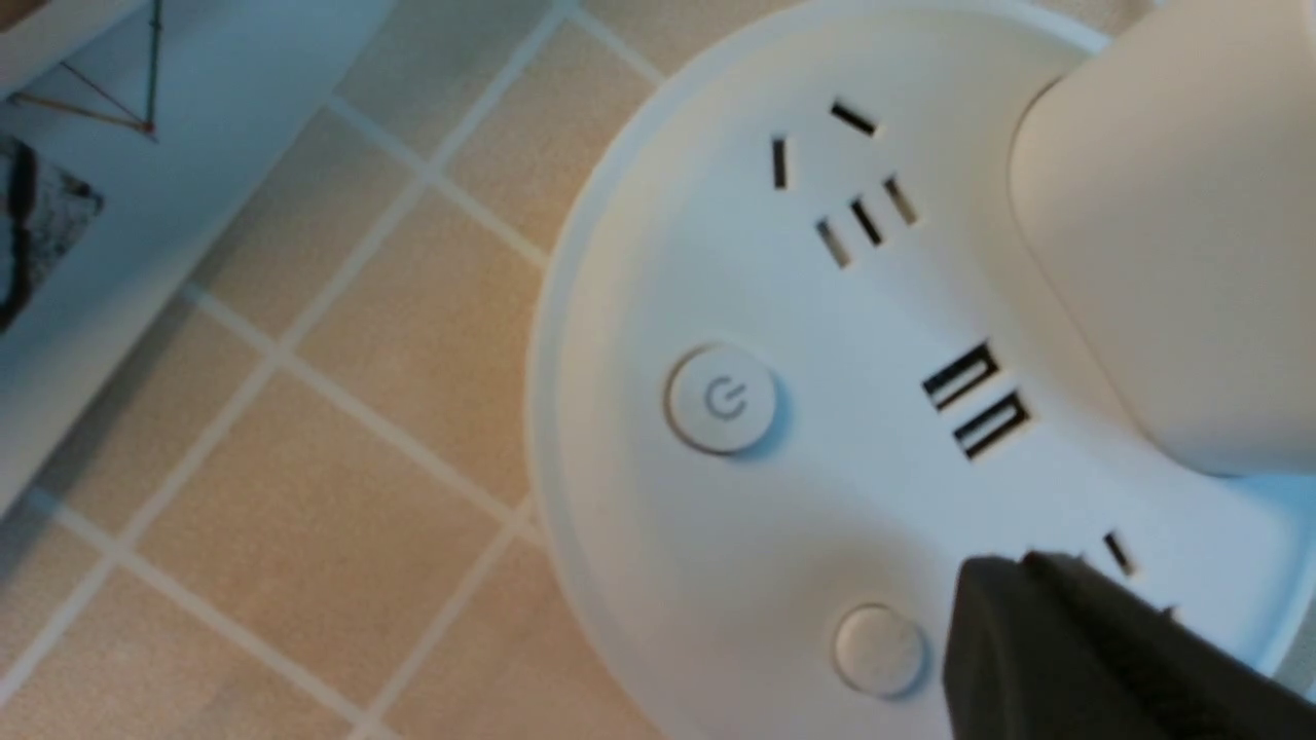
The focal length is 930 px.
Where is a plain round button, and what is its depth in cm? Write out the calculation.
Pixel: (878, 649)
Opposite edges: (837, 631), (925, 675)
Size in pixels = √((925 − 837)² + (675 − 631)²) = 98 px
Physical size ≈ 1.5 cm
Distance from the camera = focal length × physical size / size in pixels = 930 × 1.5 / 98 = 14.2 cm
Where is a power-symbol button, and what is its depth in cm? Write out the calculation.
Pixel: (724, 399)
Opposite edges: (683, 363), (760, 439)
Size in pixels = √((760 − 683)² + (439 − 363)²) = 108 px
Physical size ≈ 1.5 cm
Distance from the camera = focal length × physical size / size in pixels = 930 × 1.5 / 108 = 12.9 cm
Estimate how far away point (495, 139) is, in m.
0.16
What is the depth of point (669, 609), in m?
0.13
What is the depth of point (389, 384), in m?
0.15
